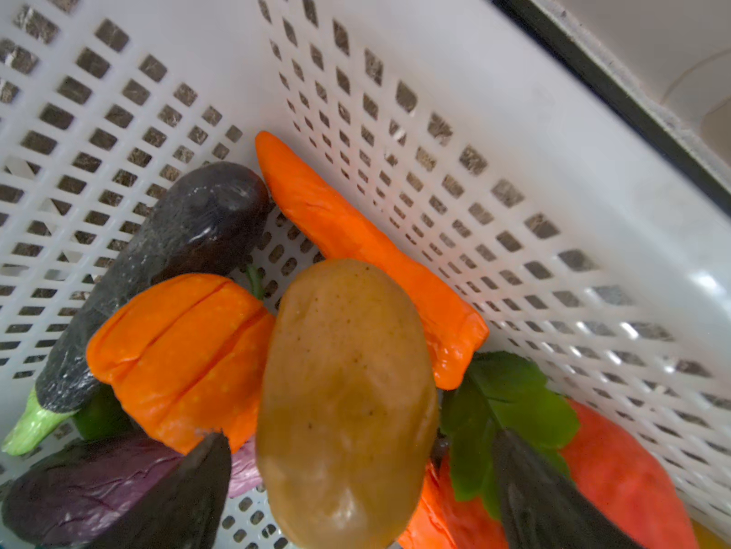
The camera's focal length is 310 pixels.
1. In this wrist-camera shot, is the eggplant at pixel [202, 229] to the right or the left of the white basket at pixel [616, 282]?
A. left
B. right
A
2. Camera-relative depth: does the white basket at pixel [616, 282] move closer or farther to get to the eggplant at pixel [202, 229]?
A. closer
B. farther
B
